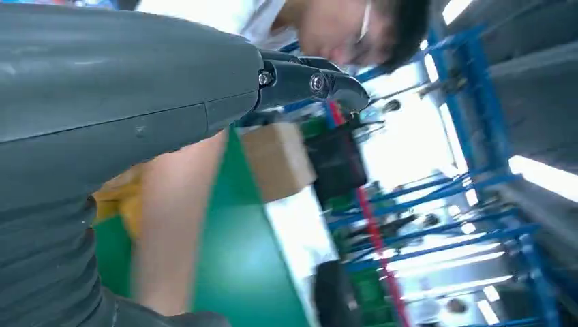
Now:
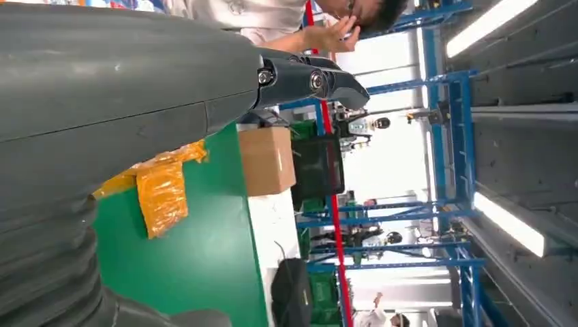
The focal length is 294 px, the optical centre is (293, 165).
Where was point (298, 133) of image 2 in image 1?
[309, 131]
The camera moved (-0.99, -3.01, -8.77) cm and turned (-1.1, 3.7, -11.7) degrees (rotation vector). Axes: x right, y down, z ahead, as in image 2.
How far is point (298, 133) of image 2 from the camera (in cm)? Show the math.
In image 1: (309, 131)
Lens distortion: small
Without the rotation = (309, 131) rotated by (1.1, -3.7, 11.7) degrees = (297, 127)
Shift in y = 127 − 133 = -6 px, too small to triangulate
Depth ≈ 236.1 cm
